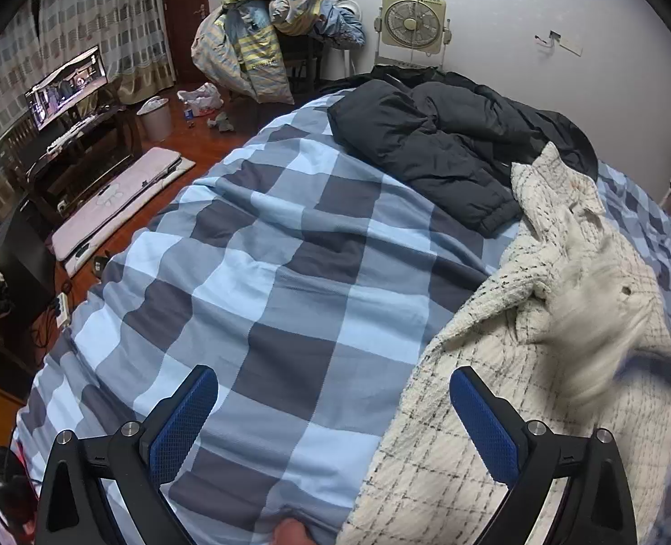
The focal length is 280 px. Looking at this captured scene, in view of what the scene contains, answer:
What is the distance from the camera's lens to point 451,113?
0.38 m

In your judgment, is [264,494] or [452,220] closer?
[264,494]

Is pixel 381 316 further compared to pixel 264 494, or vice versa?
pixel 381 316

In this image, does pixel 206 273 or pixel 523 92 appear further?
pixel 523 92

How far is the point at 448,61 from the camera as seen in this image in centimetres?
121.8

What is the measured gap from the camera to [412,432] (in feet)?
0.57

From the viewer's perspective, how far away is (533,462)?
1.78 inches

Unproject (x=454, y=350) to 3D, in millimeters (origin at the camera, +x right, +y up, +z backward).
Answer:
(97, -63, -206)

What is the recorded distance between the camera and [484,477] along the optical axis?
0.15 m

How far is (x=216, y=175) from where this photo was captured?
36.5 cm

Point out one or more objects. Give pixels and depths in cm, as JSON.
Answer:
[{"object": "black puffer jacket", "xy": [444, 139], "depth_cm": 35.4}, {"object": "cream knit garment", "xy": [451, 454], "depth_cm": 16.5}, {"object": "checked bed", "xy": [284, 288], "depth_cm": 25.3}, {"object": "duvet", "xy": [263, 261], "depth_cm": 27.5}]

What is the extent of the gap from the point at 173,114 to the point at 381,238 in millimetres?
2299

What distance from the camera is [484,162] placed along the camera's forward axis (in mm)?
368

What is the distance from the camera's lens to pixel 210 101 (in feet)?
4.91

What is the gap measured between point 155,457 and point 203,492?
151 millimetres

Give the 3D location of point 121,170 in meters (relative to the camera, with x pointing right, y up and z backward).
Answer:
(-1.257, 0.620, -1.196)

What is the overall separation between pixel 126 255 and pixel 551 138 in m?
0.73

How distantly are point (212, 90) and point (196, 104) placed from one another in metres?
0.15
